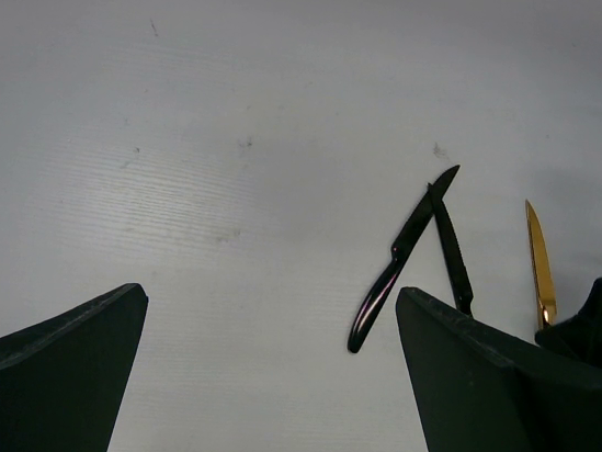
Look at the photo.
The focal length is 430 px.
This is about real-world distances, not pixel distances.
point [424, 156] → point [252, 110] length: 17.4 centimetres.
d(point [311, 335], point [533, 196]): 28.1 centimetres.
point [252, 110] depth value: 39.1 centimetres.
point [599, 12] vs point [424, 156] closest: Point [424, 156].
